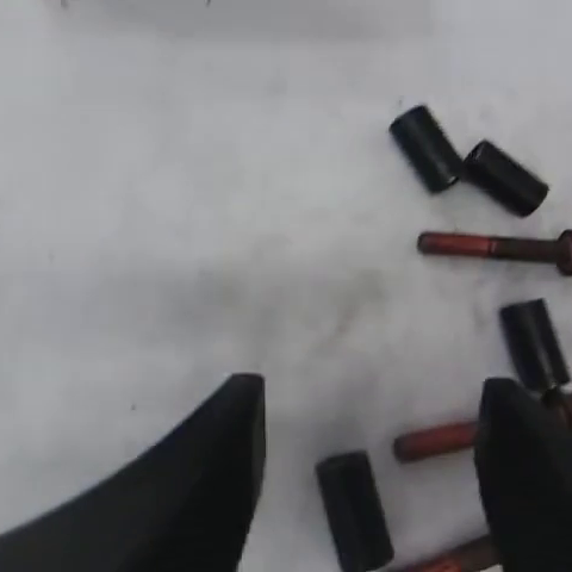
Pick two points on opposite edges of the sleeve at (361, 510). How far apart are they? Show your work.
Actual span ≈ 1.8 cm
Endpoints: (328, 519), (382, 505)
Apparent span = √((382 − 328)² + (519 − 505)²) = 56 px
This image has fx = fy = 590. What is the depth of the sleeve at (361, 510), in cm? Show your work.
Depth = focal length × actual span / apparent span = 590 × 1.8 / 56 = 19.0 cm
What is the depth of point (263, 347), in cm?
20.5
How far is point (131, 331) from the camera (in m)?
0.193
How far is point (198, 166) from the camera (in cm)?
21.4
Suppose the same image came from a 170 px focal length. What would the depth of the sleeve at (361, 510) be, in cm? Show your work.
Depth = focal length × actual span / apparent span = 170 × 1.8 / 56 = 5.5 cm
